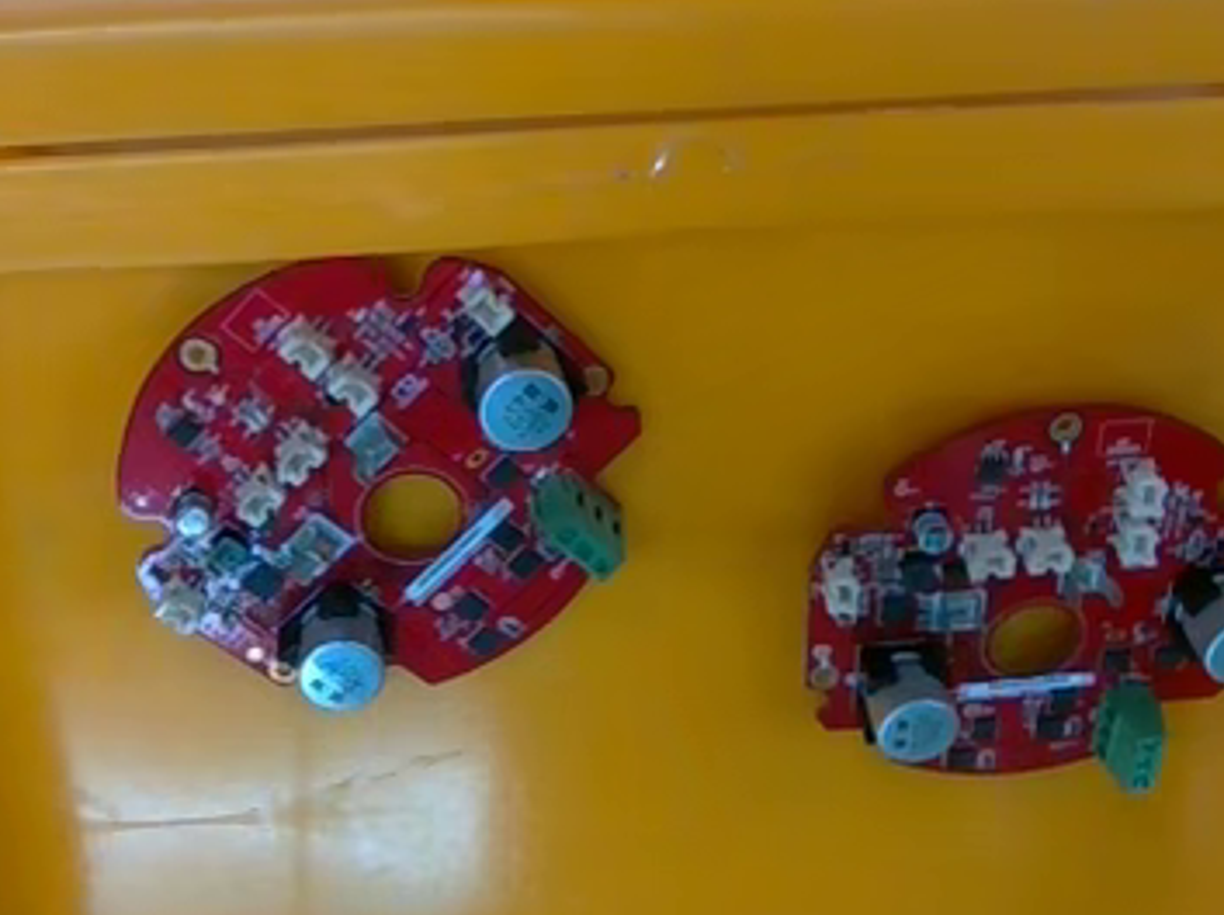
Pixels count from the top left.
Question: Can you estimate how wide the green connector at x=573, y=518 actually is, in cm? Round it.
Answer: About 2cm

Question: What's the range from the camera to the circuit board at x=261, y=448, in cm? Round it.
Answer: About 25cm

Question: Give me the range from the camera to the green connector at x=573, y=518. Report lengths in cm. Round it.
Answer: About 25cm

